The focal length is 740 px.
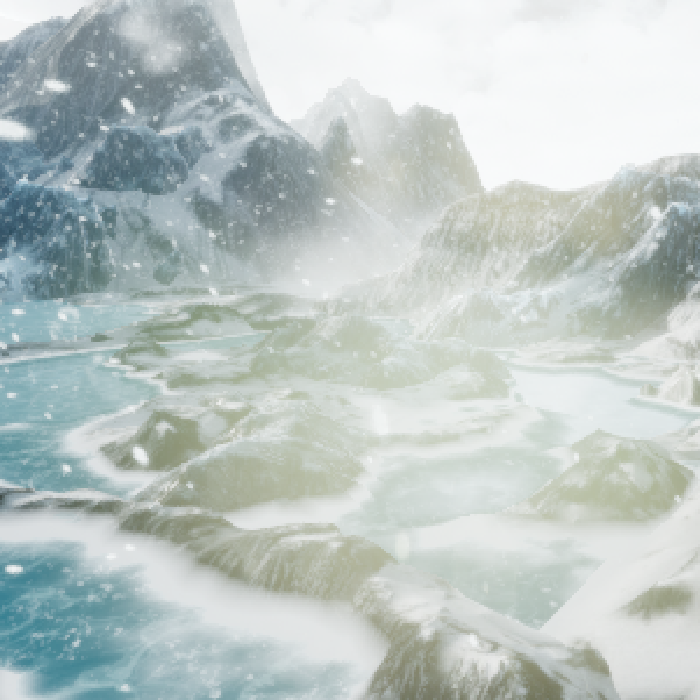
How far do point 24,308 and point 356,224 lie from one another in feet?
73.0

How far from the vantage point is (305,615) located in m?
5.61

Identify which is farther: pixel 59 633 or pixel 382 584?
pixel 59 633

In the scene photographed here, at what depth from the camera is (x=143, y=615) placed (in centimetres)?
614

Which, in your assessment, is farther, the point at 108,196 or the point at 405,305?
the point at 108,196

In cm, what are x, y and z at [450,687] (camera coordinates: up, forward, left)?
(-174, 415, -57)

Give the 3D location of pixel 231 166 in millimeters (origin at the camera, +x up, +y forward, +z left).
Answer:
(12494, 51100, 7556)

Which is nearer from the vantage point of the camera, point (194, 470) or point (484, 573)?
point (484, 573)

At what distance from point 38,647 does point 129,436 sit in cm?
417

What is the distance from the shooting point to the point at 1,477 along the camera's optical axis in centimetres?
1022

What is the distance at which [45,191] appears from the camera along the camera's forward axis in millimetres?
43870

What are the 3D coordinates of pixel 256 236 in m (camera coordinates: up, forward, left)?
(7.31, 47.84, 5.41)

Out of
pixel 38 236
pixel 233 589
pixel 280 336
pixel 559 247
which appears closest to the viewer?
pixel 233 589

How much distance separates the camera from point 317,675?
16.9 ft

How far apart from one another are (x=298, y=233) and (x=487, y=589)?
4399cm

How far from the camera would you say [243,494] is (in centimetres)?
775

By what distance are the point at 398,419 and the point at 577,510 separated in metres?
4.56

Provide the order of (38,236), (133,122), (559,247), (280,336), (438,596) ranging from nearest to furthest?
(438,596) < (280,336) < (559,247) < (38,236) < (133,122)

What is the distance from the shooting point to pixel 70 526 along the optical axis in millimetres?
7665

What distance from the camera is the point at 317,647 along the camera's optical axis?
17.5ft

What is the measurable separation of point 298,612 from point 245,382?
8.37m

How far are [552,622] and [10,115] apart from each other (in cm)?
6634

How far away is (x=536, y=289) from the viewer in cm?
2065
